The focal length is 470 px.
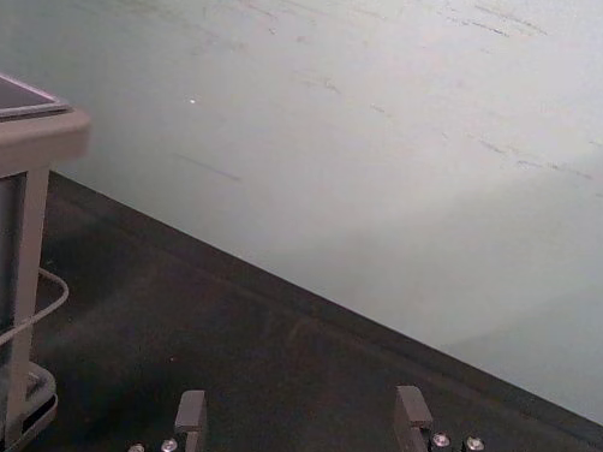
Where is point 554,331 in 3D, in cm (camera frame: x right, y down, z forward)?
(36.0, 15.0, 69.6)

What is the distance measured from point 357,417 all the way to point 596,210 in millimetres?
484

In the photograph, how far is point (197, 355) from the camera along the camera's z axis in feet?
1.027

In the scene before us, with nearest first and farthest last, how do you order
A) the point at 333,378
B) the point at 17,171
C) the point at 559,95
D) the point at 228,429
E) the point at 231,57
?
the point at 17,171 < the point at 228,429 < the point at 333,378 < the point at 559,95 < the point at 231,57

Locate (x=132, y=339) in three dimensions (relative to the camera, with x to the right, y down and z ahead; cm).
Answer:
(-11.1, 7.5, 30.4)

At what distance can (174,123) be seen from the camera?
0.729 m

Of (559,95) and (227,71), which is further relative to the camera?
(227,71)

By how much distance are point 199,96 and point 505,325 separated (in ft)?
1.853

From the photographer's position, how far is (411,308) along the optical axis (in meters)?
0.738

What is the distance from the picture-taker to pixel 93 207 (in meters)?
0.420

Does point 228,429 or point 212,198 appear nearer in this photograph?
point 228,429

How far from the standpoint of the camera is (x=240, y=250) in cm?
77.8

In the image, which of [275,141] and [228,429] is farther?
[275,141]

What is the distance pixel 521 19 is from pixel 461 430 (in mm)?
478

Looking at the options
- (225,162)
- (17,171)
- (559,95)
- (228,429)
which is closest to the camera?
(17,171)

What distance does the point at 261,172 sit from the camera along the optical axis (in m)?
0.723

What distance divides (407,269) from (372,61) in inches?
11.86

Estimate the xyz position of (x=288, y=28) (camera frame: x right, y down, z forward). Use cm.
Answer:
(-1.8, -26.8, 64.2)

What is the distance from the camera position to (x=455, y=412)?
357 mm

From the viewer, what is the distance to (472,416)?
1.179 ft

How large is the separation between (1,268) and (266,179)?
0.566 metres

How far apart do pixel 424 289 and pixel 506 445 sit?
1.255ft

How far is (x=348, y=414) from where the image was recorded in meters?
0.318
